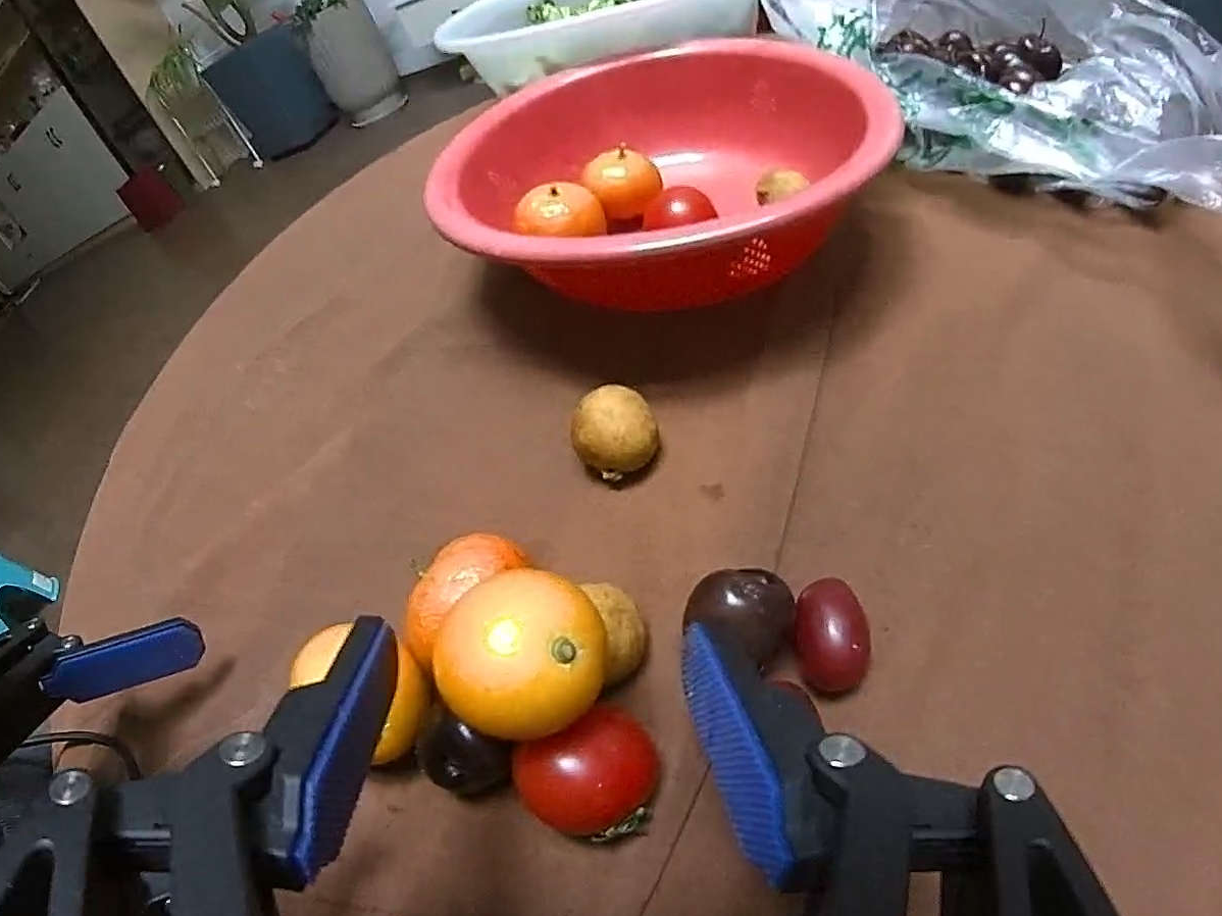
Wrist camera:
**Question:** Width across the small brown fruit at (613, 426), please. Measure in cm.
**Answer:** 2.6 cm

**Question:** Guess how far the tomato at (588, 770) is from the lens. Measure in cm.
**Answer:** 12.1 cm

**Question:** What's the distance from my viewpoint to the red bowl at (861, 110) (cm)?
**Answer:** 18.8 cm

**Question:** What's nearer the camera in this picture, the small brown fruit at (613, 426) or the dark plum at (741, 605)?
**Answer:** the dark plum

